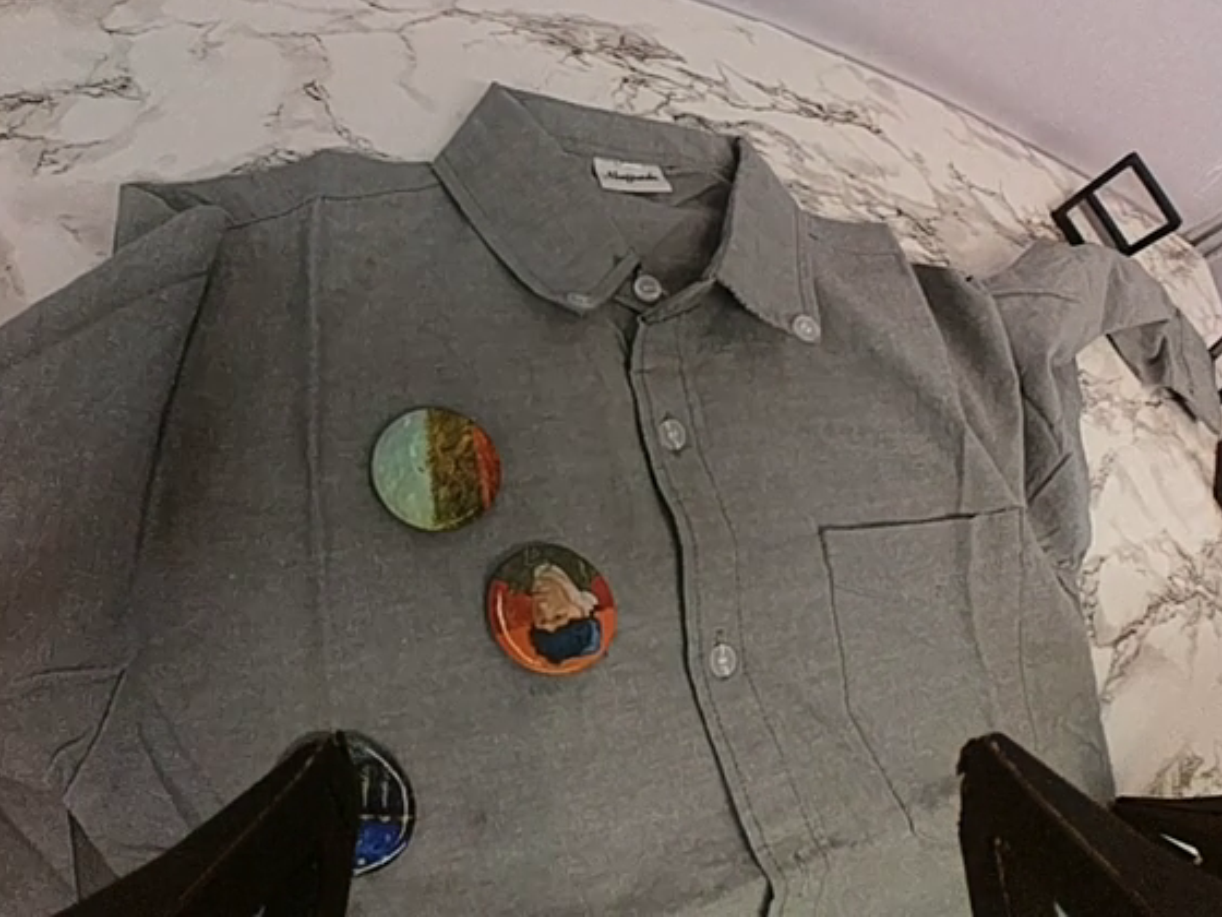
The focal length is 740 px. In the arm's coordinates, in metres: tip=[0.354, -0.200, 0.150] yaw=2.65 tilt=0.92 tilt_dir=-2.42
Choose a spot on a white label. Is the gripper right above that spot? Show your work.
White label: at (618, 175)
Spot straight below the gripper: (470, 743)
Gap right in the picture ≈ 0.049 m
Gap up in the picture ≈ 0.237 m
Picture right, in the arm's axes = (cos(yaw), sin(yaw)) = (cos(2.65), sin(2.65)) = (-0.882, 0.472)
Picture up, in the arm's axes = (-sin(yaw), cos(yaw)) = (-0.472, -0.882)
Move = gap right * picture right + gap up * picture up = 0.049 * (-0.882, 0.472) + 0.237 * (-0.472, -0.882) = (-0.155, -0.186) m
Target = tip + move = (0.354, -0.200) + (-0.155, -0.186) = (0.199, -0.386) m
Distance to move = sqrt((-0.155)^2 + (-0.186)^2) = 0.242 m
Lined up (within 0.02 m)? 0.242 >= 0.02, so no
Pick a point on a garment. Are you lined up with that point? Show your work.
Garment: at (812, 459)
Spot straight below the gripper: (470, 743)
Gap right in the picture ≈ 0.137 m
Gap up in the picture ≈ 0.113 m
Picture right, in the arm's axes = (cos(yaw), sin(yaw)) = (cos(2.65), sin(2.65)) = (-0.882, 0.472)
Picture up, in the arm's axes = (-sin(yaw), cos(yaw)) = (-0.472, -0.882)
Move = gap right * picture right + gap up * picture up = 0.137 * (-0.882, 0.472) + 0.113 * (-0.472, -0.882) = (-0.174, -0.035) m
Target = tip + move = (0.354, -0.200) + (-0.174, -0.035) = (0.180, -0.235) m
Distance to move = sqrt((-0.174)^2 + (-0.035)^2) = 0.177 m
Lined up (within 0.02 m)? 0.177 >= 0.02, so no
